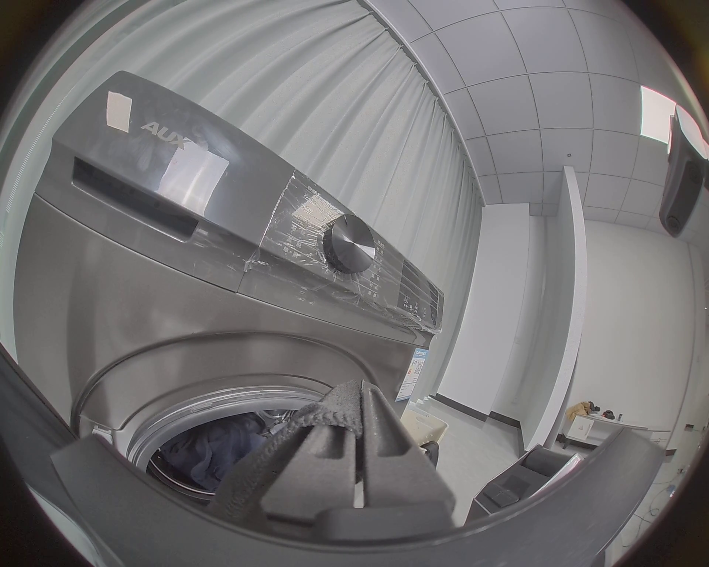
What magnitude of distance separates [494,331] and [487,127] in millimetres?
2286

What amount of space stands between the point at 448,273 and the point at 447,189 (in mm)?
788

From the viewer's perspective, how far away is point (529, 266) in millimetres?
1899

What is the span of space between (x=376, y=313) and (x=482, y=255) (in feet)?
8.942

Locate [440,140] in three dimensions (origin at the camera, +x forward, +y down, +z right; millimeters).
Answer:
(1427, -1321, 796)

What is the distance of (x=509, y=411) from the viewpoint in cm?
155.5

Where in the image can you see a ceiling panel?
(657,112)

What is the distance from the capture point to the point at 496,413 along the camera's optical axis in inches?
65.42

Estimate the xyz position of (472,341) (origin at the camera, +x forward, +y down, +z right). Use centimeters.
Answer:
(202.6, 70.5, 142.5)

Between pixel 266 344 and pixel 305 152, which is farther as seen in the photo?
pixel 305 152

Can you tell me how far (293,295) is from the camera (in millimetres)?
166

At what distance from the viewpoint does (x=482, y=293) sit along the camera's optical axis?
2153mm

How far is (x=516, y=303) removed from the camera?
73.19 inches

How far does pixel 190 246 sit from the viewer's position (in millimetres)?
108

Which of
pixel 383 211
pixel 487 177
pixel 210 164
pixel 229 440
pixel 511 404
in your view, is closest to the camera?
pixel 210 164

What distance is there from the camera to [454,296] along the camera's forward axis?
192.0 cm

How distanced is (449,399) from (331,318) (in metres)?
2.497

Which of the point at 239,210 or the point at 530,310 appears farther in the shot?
the point at 530,310
